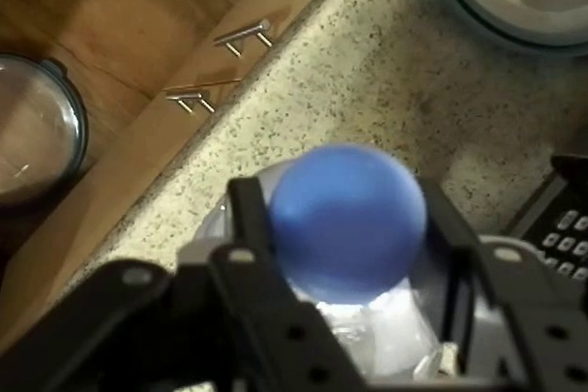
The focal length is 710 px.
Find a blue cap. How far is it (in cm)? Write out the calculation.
Position in the image: (348, 217)
Opposite edges: (347, 145), (347, 303)
Apparent span = 303 - 145 = 158 px
Actual span ≈ 3.4 cm
Depth = focal length * actual span / apparent span = 710 * 3.4 / 158 = 15.3 cm
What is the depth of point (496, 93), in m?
0.567
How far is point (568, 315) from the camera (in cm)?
10.2
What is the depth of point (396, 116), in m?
0.549
